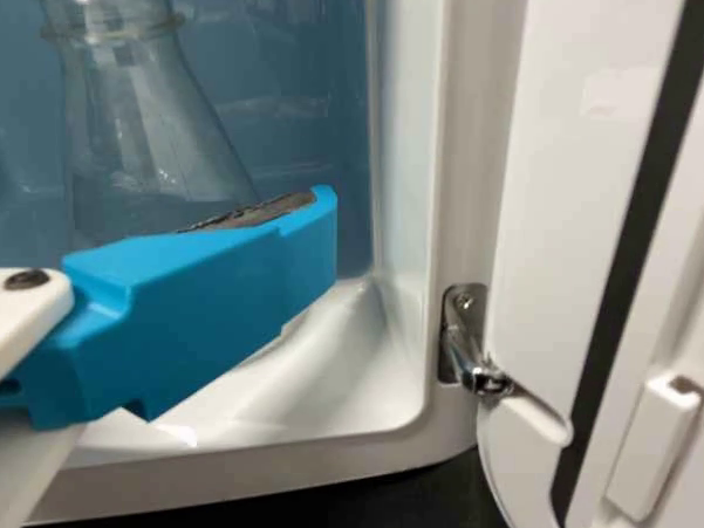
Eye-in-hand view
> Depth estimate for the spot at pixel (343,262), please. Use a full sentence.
Relative to the camera, the spot at pixel (343,262) sits at a depth of 22.6 centimetres.
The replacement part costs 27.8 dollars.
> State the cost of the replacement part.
27.8 dollars
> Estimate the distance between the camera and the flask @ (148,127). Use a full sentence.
The camera sees the flask @ (148,127) at a depth of 15.3 centimetres.
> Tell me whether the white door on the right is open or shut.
The white door is open.
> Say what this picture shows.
A blue gripper finger with a dark pad reaches in front of a clear conical glass flask inside a white cabinet with a metal hinge.
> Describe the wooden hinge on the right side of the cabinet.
The hinge is not wooden; it is shiny, silver-coloured metal.
